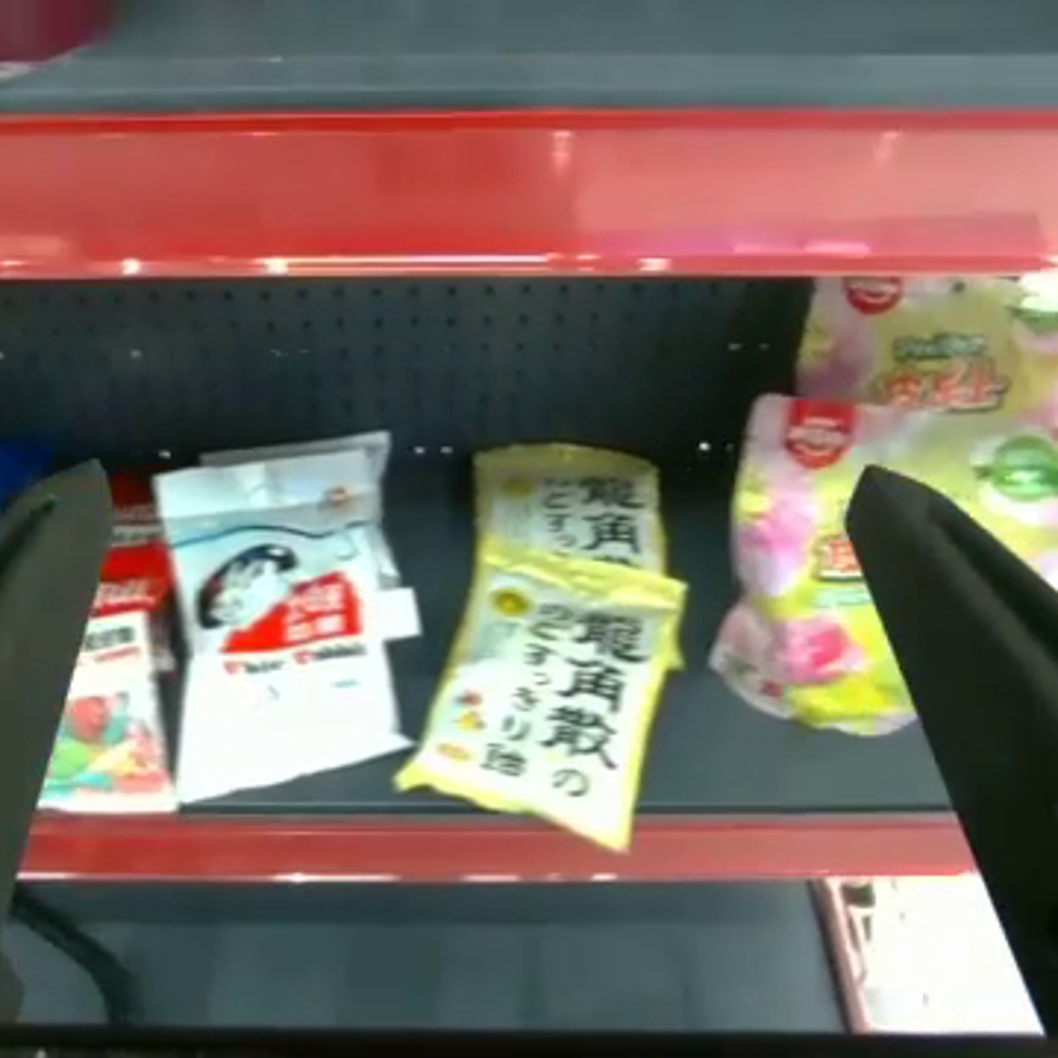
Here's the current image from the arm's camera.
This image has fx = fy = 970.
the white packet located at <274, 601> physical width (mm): 115
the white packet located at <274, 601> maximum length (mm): 208
